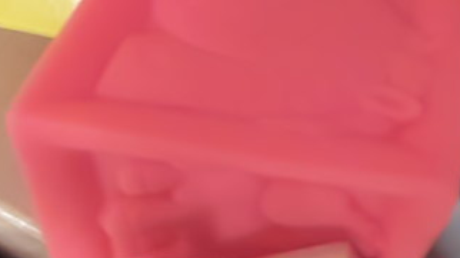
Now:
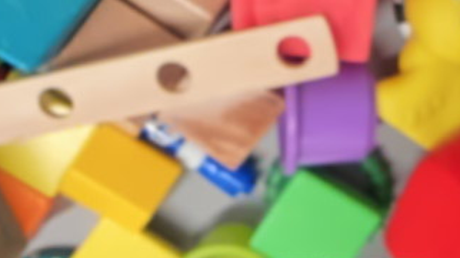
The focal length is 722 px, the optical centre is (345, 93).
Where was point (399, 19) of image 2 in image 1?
out of view
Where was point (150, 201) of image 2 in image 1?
out of view
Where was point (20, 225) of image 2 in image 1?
out of view
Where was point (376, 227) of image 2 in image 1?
out of view
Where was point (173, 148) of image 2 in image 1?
out of view
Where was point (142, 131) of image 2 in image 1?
out of view
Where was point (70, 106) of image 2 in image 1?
out of view
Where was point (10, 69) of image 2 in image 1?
out of view
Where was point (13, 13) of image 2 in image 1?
out of view
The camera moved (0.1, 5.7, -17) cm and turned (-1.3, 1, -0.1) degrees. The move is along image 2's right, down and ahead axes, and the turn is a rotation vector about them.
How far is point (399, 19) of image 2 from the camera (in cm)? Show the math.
In image 1: out of view, so can't triangulate
Depth by eye ≈ 32.9 cm
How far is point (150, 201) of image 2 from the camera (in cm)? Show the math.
In image 1: out of view, so can't triangulate
Depth by eye ≈ 32.4 cm
